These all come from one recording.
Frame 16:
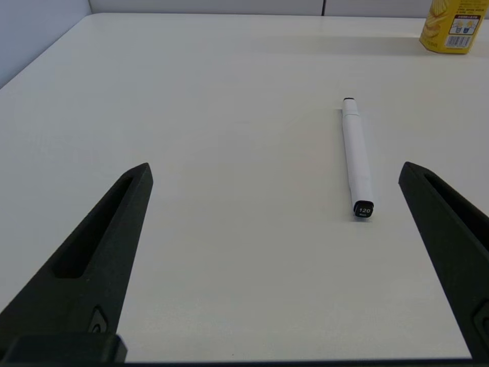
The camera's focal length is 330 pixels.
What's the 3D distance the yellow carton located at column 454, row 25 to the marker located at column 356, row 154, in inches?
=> Roughly 12 inches in a straight line.
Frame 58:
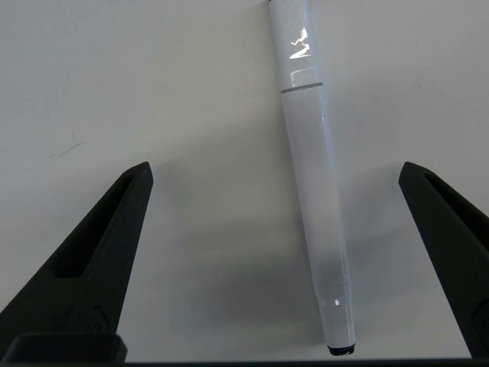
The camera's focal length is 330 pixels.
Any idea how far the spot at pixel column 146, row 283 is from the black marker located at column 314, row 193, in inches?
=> 4 inches or so.
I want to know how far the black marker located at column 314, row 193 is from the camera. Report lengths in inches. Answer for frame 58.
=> The black marker located at column 314, row 193 sits about 5 inches away.
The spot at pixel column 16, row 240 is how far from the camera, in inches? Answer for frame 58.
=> That's 6 inches.
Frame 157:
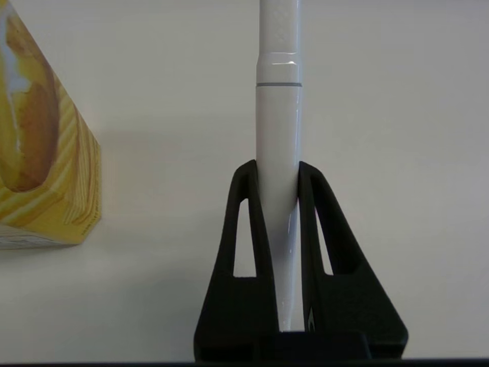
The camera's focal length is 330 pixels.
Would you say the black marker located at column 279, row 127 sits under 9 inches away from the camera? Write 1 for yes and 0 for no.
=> 1
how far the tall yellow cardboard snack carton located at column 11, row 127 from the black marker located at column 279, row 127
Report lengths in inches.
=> It comes to 3 inches.
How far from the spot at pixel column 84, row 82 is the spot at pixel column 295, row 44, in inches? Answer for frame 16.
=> Around 12 inches, point to point.
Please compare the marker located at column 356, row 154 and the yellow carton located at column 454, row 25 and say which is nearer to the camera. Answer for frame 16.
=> The marker is the nearer one.
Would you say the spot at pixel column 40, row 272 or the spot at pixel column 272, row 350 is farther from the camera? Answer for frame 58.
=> The spot at pixel column 272, row 350 is the more distant one.
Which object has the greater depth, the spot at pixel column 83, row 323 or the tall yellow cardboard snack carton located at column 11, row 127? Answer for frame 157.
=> The spot at pixel column 83, row 323.
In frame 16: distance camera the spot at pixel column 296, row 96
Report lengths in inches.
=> The camera is 15 inches from the spot at pixel column 296, row 96.
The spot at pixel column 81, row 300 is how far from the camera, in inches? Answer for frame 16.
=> About 3 inches.
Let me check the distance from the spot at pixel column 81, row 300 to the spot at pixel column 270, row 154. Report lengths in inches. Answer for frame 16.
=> Straight line: 9 inches.
